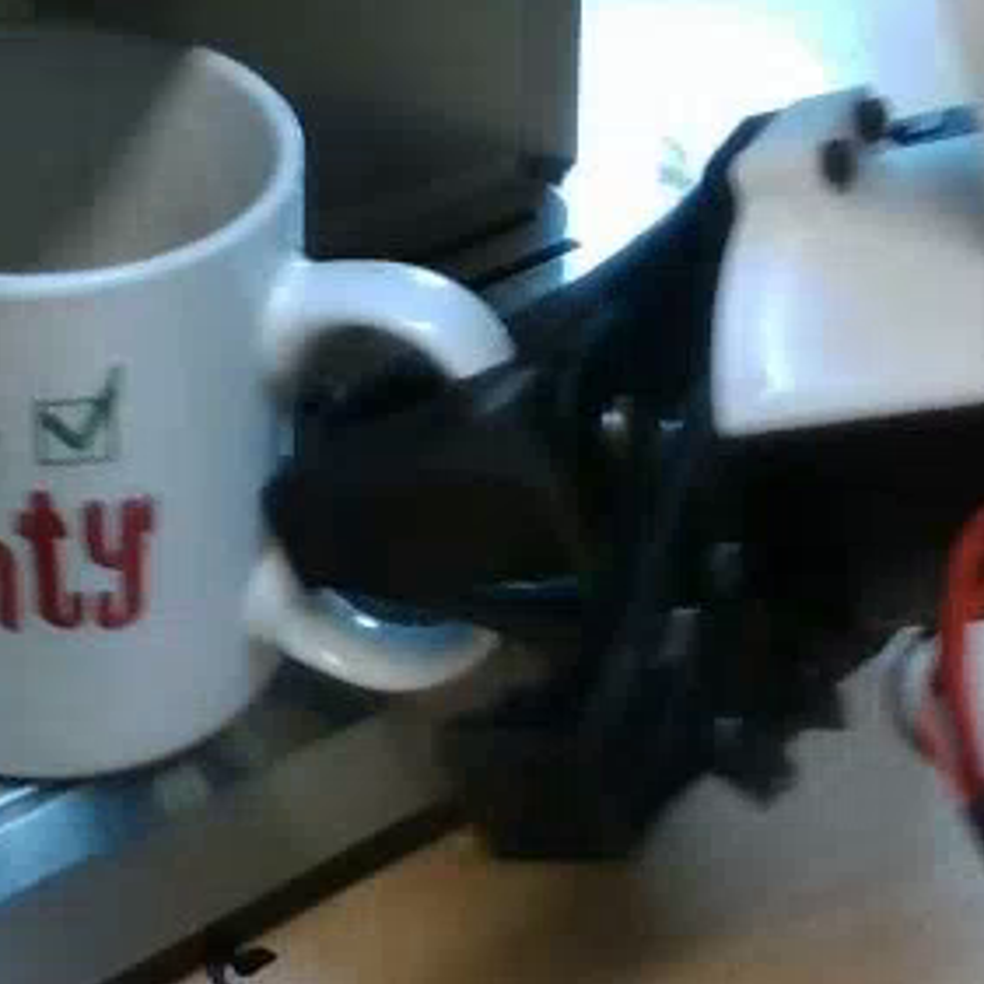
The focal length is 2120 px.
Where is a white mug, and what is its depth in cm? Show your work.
Location: (106, 176)
Opposite edges: (162, 755), (214, 53)
Size in pixels = √((214 - 162)² + (755 - 53)²) = 704 px
True size ≈ 11.2 cm
Depth = focal length × true size / size in pixels = 2120 × 11.2 / 704 = 33.7 cm
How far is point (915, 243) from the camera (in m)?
0.249
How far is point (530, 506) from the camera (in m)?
0.291
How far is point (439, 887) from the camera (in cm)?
41.5
